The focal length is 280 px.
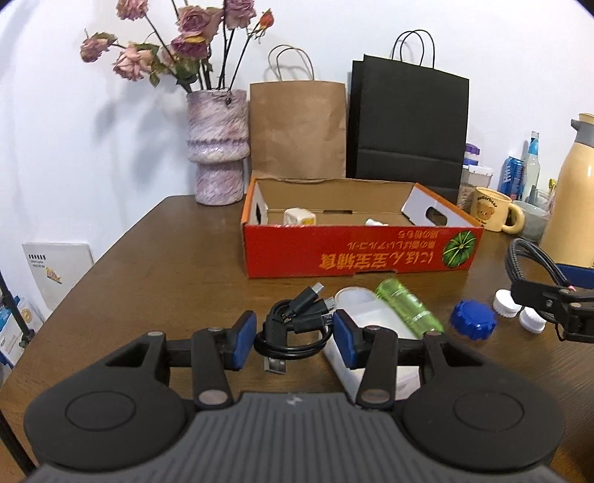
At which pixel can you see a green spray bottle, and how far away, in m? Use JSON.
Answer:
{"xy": [408, 308], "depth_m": 0.241}

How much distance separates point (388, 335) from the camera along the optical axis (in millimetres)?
97

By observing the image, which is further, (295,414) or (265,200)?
(265,200)

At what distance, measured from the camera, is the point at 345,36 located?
495mm

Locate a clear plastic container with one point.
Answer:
(382,314)

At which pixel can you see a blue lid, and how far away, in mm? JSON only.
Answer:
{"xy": [473, 323], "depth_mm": 233}

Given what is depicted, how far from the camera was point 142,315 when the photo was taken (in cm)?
26.0

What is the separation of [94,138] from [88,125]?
0.157 ft

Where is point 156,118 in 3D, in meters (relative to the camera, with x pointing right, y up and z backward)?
(-0.344, 0.321, -0.571)

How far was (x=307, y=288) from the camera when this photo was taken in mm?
166

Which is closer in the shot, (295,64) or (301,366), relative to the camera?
(301,366)

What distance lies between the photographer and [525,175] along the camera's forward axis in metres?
0.59

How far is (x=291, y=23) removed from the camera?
0.48 m

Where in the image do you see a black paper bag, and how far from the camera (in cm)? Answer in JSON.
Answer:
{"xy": [407, 126], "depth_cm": 49.4}

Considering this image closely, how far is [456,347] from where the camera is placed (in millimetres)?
82

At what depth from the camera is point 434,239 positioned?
12.80 inches

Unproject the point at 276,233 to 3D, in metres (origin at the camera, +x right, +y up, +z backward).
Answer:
(-0.020, 0.016, -0.301)

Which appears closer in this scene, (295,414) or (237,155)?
(295,414)

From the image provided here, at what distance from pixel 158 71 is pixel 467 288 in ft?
2.05

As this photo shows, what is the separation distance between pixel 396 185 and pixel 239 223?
31.6cm

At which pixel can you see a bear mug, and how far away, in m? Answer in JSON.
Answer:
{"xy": [490, 214], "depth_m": 0.495}

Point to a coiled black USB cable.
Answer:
[293, 329]

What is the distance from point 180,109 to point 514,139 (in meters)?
0.94
